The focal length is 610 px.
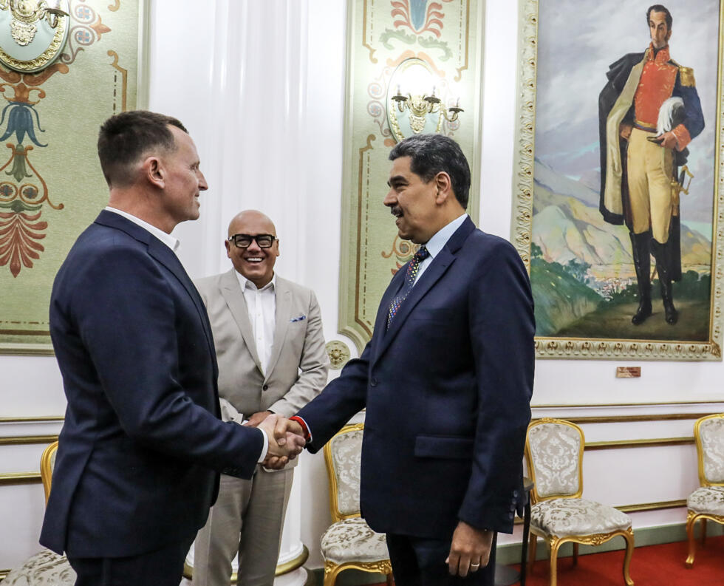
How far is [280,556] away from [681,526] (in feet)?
10.8

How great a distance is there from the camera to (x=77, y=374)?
1.50 meters

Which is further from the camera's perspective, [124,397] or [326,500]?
[326,500]

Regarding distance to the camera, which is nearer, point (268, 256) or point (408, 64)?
point (268, 256)

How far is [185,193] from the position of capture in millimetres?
1712

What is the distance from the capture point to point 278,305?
2945 millimetres

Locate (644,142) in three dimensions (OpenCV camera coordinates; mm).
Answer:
(2167, -1150, 4707)

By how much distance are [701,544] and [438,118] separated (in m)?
3.73

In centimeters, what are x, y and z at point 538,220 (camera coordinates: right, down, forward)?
(126, -52, 441)

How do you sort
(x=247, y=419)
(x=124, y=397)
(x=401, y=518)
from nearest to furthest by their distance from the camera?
(x=124, y=397), (x=401, y=518), (x=247, y=419)

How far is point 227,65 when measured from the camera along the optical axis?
11.1ft

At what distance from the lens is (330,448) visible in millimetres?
3604

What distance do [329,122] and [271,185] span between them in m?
0.73

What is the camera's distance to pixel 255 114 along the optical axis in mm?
3354

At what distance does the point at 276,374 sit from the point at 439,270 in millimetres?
1262

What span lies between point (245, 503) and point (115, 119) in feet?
5.99

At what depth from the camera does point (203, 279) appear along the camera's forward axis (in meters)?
2.98

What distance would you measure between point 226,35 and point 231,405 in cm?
202

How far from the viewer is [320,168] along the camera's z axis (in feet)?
12.5

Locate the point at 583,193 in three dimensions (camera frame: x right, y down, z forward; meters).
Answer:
(1.64, -0.73, 4.54)

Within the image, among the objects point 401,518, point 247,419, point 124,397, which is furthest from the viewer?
point 247,419

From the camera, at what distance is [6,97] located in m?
3.13

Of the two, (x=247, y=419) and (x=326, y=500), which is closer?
(x=247, y=419)
